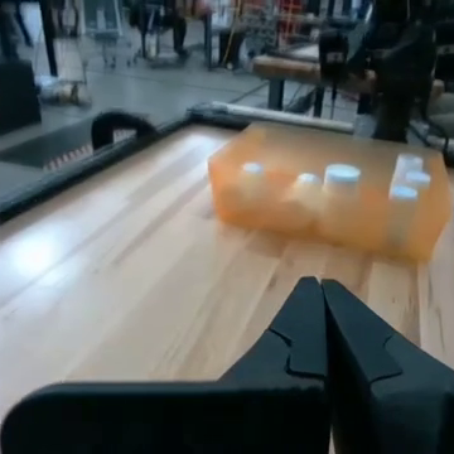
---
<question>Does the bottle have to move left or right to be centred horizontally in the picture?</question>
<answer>left</answer>
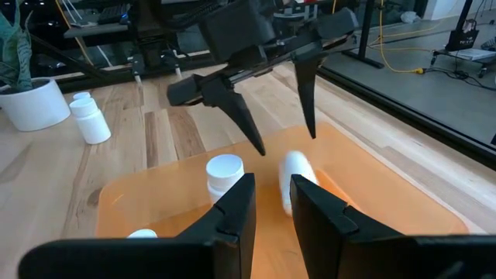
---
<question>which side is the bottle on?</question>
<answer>left</answer>
